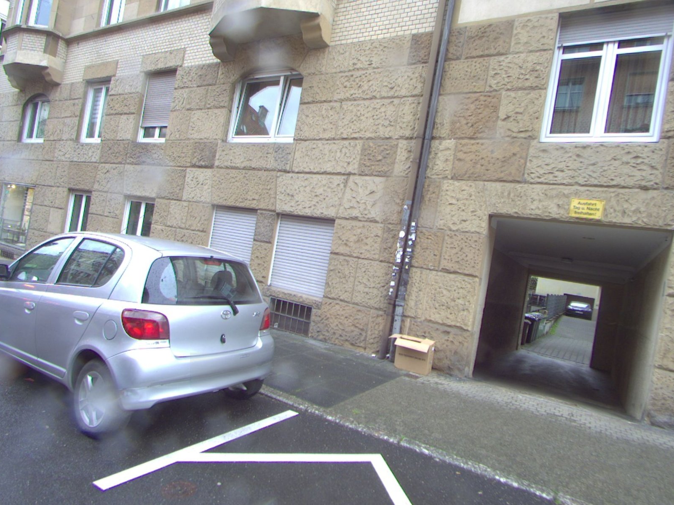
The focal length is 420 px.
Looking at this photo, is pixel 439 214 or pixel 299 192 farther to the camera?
pixel 299 192

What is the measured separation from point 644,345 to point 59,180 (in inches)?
600

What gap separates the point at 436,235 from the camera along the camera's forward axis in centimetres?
642

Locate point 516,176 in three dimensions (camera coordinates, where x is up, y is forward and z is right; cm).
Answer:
(104, 590, 257)

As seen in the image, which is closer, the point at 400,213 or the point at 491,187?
the point at 491,187

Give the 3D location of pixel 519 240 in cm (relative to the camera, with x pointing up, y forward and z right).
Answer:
(24, 847, 376)

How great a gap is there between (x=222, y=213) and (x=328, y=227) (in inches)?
113

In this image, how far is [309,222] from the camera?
7.90 meters

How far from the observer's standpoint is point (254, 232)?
8.66 metres

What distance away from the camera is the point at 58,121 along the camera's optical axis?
13406 mm

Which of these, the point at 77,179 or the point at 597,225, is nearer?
the point at 597,225

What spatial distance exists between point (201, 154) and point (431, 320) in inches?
251

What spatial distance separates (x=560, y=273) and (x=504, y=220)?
345 inches

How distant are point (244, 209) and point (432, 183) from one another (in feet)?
13.5

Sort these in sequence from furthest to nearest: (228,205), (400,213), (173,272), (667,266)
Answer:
(228,205) > (400,213) > (667,266) > (173,272)

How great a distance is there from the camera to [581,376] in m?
10.6

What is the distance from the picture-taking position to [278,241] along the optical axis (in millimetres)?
8276

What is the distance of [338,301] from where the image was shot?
23.9ft

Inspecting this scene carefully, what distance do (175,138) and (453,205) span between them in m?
7.13

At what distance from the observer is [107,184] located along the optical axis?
37.8 ft

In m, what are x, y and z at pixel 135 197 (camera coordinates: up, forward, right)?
(1.38, 11.13, -5.29)

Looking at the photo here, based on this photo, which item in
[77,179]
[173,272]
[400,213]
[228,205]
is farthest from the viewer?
[77,179]

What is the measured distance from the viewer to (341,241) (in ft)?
24.1
